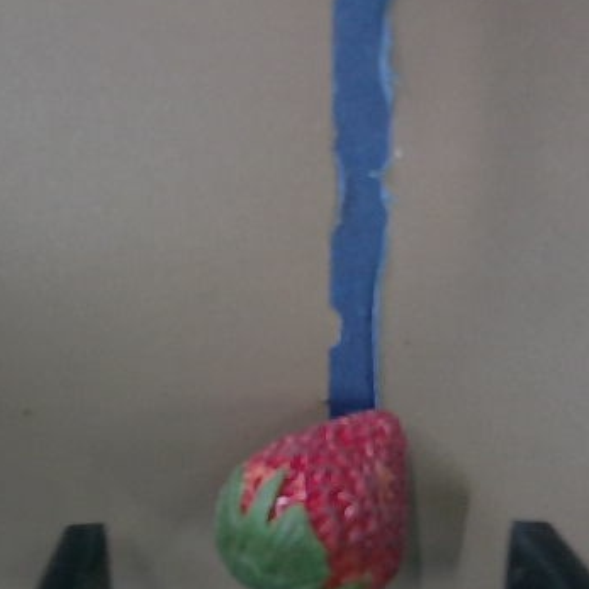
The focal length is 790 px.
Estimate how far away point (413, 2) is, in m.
0.125
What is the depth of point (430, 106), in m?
0.130
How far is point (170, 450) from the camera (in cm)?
14.7
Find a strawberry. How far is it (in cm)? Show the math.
Pixel: (313, 515)
Edge pixels: (223, 557), (408, 491)
Apparent size = sqrt((408 - 223)^2 + (557 - 491)^2) = 196 px
True size ≈ 3.5 cm
Distance = focal length * true size / apparent size = 790 * 3.5 / 196 = 14.1 cm
